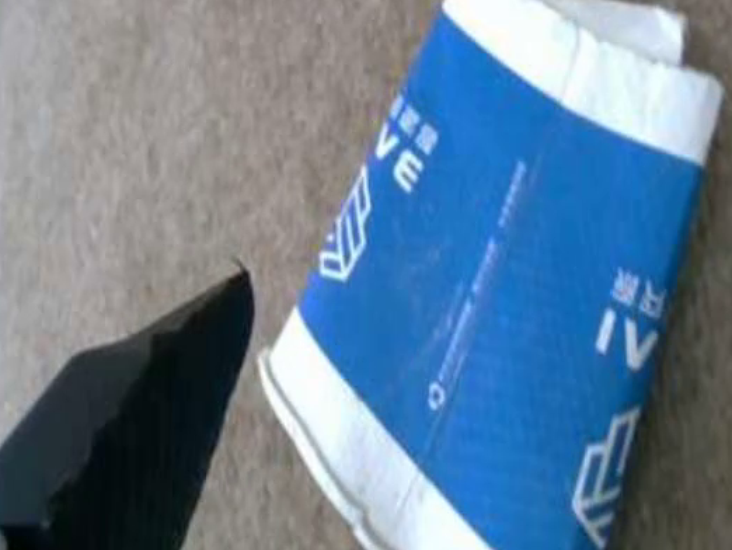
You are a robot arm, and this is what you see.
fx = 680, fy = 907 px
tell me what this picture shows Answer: it shows a squashed blue and white printed item, like a paper cup or packet, lying on a brownish-grey surface with a dark pointed gripper finger nearby.
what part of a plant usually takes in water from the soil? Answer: the roots take in water from the soil.
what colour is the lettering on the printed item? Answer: the lettering is white.
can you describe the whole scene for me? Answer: a crumpled blue item with white bands at both ends and white printing lies tilted on a speckled, brownish-grey surface. a black pointed shape, probably a gripper finger, reaches in from the lower left. the picture is a bit blurry.
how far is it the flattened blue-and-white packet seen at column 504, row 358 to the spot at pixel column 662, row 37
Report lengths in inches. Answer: Looks like 2.7 in.
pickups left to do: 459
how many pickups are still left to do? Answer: 459 pickups
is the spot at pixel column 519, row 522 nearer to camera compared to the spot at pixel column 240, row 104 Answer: yes
